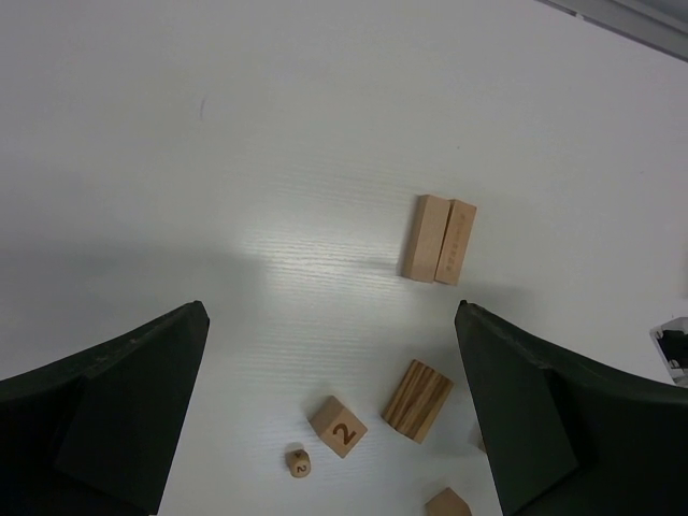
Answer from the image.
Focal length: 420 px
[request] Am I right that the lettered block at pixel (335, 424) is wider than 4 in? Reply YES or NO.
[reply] NO.
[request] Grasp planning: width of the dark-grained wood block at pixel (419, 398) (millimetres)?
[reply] roughly 39 mm
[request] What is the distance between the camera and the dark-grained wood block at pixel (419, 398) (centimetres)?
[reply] Close to 35.4 cm.
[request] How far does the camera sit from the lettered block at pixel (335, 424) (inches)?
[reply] I'd say 12.9 in.
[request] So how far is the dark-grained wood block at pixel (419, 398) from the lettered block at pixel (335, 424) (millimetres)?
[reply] Estimated: 75 mm.
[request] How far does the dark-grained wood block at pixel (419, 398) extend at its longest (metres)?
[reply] It's about 0.059 m long.
